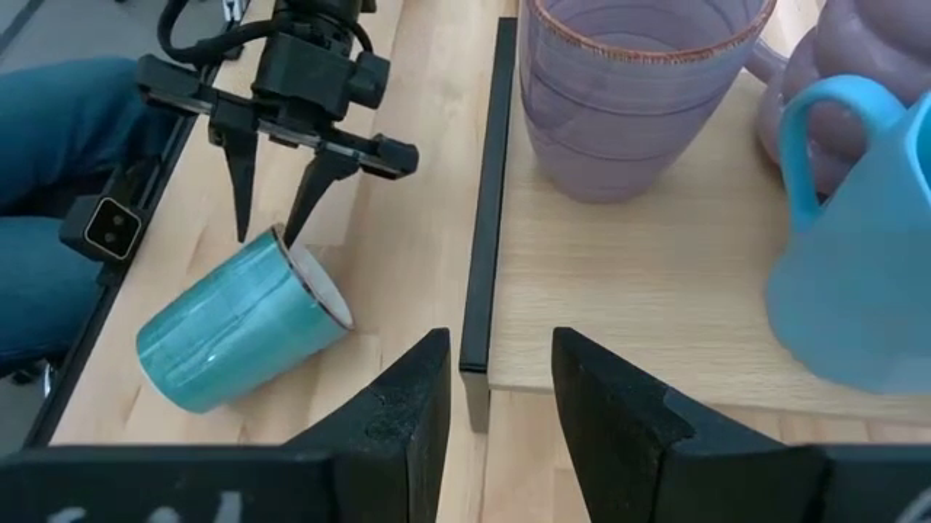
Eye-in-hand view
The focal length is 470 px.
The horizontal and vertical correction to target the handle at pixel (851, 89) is 125 mm right and 55 mm up.
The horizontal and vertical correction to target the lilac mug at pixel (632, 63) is 47 mm right and 63 mm up.
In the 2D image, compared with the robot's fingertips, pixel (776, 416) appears lower.
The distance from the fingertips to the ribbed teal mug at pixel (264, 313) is 245 mm.
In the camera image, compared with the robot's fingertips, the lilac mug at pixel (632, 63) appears higher.
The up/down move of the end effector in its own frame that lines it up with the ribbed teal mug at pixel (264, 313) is 83 mm down.
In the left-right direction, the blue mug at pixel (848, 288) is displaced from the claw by 124 mm right.
